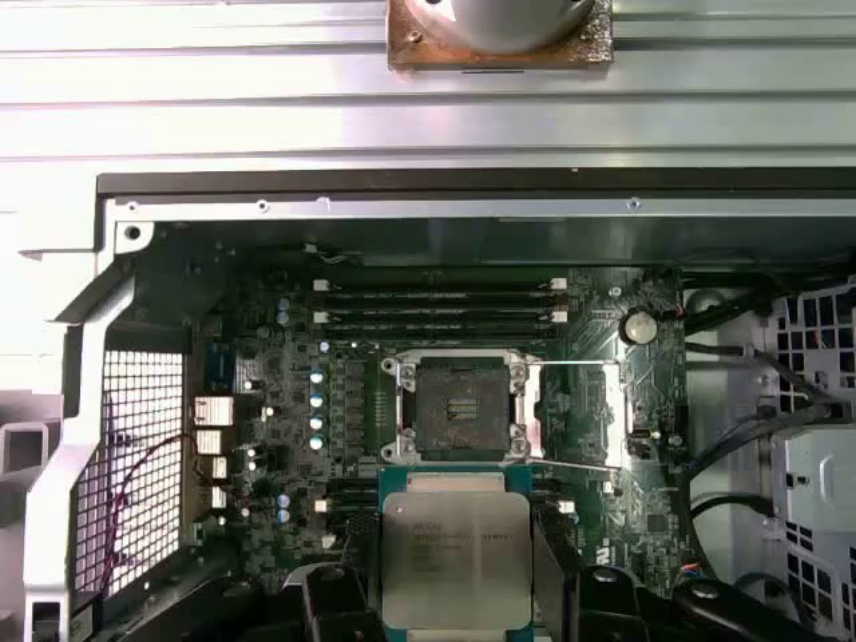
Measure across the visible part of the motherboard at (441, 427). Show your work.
Real span ≈ 28.5 cm
Opposite edges: (222, 426), (684, 429)
Span in the image = √((684 − 222)² + (429 − 426)²) = 462 px
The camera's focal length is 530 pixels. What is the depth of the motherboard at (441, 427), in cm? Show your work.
Depth = focal length × real span ÷ span in the image = 530 × 28.5 ÷ 462 = 32.7 cm
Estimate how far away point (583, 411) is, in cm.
33.7
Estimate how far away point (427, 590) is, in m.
0.150
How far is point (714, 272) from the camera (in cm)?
35.5
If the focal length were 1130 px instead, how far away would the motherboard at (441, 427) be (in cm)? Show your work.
Depth = focal length × real span ÷ span in the image = 1130 × 28.5 ÷ 462 = 69.7 cm
